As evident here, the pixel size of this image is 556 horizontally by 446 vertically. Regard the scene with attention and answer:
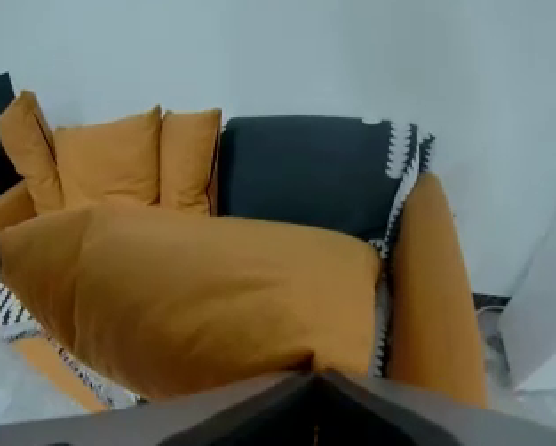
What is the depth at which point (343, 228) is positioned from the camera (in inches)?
24.12

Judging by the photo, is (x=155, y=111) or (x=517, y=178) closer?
(x=517, y=178)

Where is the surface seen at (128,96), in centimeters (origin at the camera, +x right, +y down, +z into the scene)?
(-50.0, -41.8, 81.2)

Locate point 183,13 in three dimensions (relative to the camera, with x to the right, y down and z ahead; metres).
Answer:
(-0.256, -0.544, 0.599)

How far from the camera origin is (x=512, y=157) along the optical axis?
1.554 feet

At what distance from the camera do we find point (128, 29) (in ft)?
2.21

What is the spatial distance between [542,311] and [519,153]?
1.333 feet

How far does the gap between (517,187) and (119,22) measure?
119.2cm

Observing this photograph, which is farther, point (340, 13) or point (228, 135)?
point (228, 135)

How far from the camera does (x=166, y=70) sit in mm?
711

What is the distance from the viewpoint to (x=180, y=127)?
24.63 inches

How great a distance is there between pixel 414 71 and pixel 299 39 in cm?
26.5

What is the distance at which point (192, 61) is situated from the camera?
66.9cm

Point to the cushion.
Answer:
(185, 288)

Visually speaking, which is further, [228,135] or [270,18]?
[228,135]

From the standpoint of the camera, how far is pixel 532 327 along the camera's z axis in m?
0.49

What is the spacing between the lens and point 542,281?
0.49 meters

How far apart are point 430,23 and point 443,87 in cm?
13.7
